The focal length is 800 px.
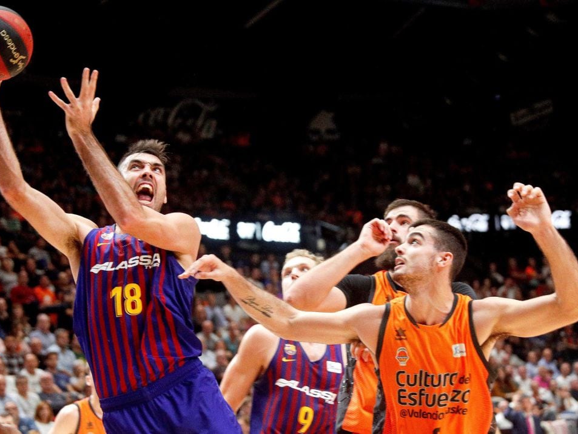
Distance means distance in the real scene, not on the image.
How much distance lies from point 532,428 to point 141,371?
31.8 ft

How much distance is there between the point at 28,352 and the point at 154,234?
7.27 meters

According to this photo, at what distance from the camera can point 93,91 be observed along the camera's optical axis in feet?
11.8

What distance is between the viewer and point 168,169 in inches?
776

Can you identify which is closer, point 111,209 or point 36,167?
point 111,209

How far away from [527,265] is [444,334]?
17.3m

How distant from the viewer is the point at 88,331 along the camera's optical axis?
359 centimetres

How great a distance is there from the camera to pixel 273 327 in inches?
152

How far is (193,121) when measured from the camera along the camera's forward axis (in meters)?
22.4

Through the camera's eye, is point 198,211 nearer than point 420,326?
No

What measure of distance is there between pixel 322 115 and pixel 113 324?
70.9 feet

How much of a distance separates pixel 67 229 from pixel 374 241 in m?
1.55

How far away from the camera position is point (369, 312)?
3.98 metres

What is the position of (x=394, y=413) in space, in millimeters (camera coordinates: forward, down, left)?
(3891, 951, -511)

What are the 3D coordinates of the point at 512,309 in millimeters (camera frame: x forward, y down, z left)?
(3796, 434, -1051)

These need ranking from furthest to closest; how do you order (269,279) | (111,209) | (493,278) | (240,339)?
(493,278)
(269,279)
(240,339)
(111,209)

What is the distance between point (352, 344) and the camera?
4.39 metres

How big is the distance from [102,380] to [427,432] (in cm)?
154

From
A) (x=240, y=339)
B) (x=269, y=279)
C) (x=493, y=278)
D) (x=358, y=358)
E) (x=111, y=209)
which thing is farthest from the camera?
(x=493, y=278)

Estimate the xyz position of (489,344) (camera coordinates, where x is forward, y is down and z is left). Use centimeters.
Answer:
(394, 62, -98)

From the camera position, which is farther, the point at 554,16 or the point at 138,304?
the point at 554,16

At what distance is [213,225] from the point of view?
17.3m

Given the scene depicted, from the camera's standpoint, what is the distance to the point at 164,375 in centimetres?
350
